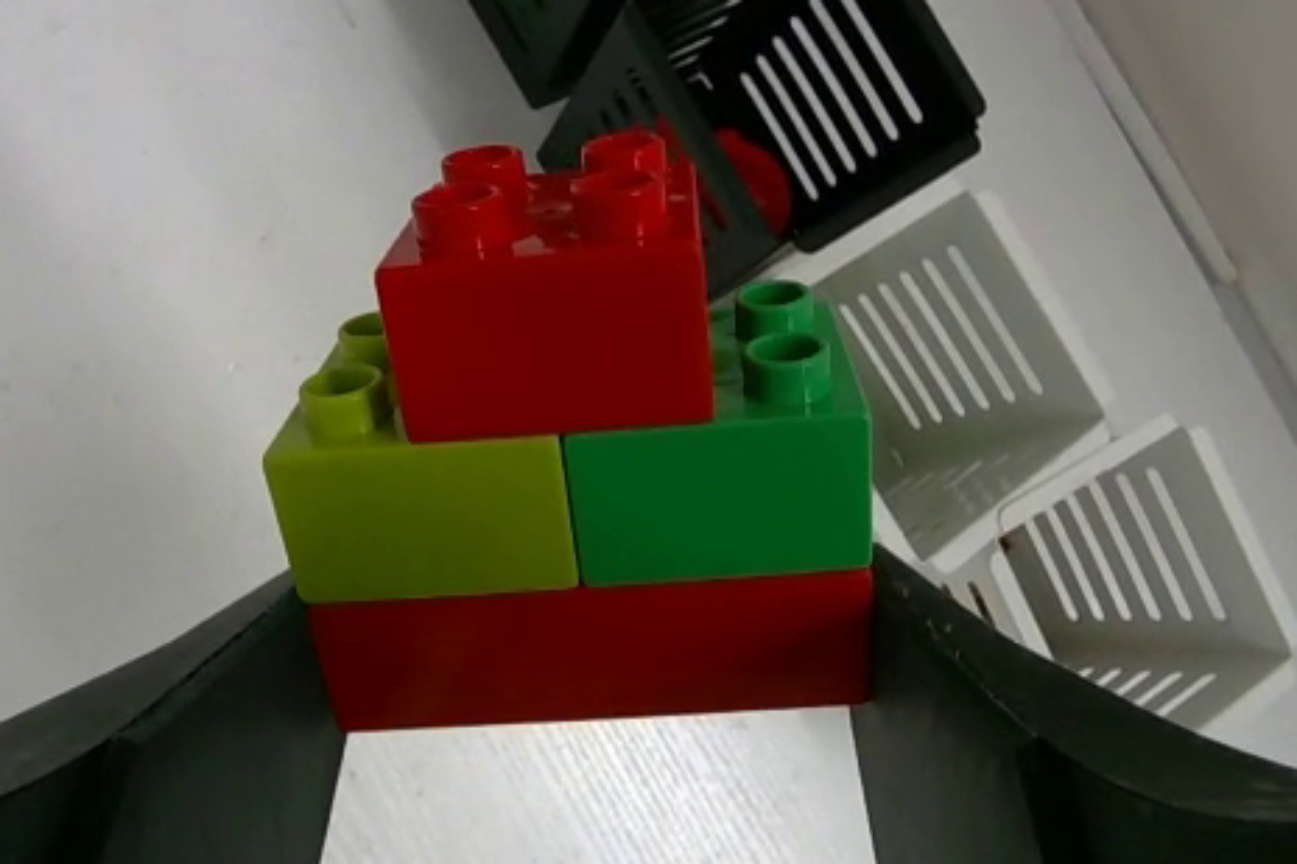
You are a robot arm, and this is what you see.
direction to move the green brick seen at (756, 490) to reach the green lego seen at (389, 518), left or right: left
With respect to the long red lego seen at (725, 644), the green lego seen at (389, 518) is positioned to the left in the frame.
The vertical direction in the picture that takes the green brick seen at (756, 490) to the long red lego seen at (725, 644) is down.
